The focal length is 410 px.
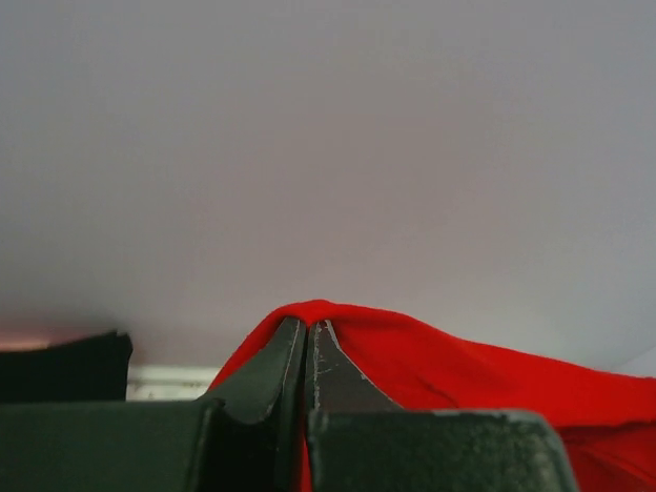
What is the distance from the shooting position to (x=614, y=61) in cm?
31.5

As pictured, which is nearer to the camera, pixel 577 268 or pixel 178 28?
pixel 178 28

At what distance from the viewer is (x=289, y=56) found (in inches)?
11.15

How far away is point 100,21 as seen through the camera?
0.835 feet

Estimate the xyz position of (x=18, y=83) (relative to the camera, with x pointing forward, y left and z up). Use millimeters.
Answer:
(275, 207, 109)

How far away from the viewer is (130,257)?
16.16 inches

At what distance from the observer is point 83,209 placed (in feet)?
1.177

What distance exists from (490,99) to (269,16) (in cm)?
18.2

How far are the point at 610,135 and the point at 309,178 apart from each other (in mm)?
276

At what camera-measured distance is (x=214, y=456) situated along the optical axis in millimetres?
38

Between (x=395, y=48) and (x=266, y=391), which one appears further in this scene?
(x=395, y=48)

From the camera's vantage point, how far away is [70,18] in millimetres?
252

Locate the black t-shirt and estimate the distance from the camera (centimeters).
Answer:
(54, 366), 45.3 centimeters

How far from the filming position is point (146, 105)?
0.974 ft

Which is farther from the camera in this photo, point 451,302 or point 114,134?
point 451,302

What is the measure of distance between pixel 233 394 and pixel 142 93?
0.910 feet

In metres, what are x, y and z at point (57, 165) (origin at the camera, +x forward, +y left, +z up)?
(0.324, 0.214, 0.064)

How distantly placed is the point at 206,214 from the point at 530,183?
314 millimetres
